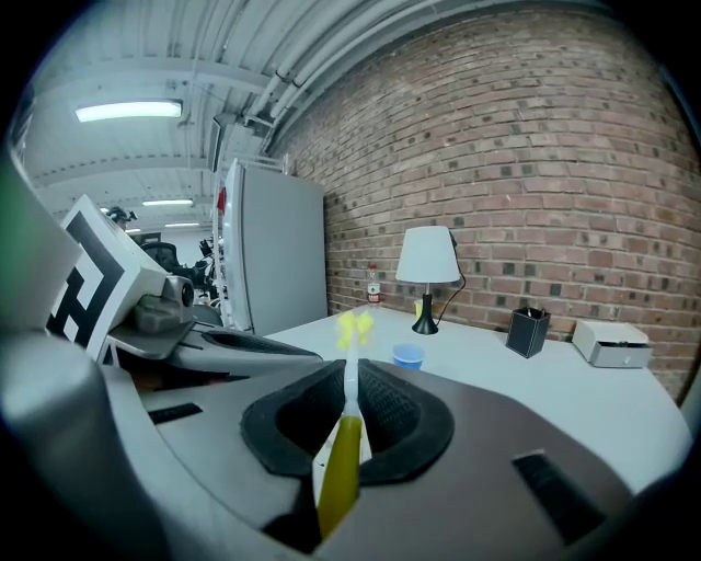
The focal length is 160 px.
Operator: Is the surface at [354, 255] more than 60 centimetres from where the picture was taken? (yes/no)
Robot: yes
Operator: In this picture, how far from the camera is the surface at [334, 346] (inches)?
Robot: Maybe 19.3 inches.
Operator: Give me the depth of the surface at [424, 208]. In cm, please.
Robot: 64.8 centimetres from the camera.
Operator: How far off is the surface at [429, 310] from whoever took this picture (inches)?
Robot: 21.8 inches or so.
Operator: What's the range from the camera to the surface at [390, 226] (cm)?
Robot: Roughly 77.5 centimetres from the viewpoint.
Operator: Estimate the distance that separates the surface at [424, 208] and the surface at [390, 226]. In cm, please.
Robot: Around 18.3 centimetres.
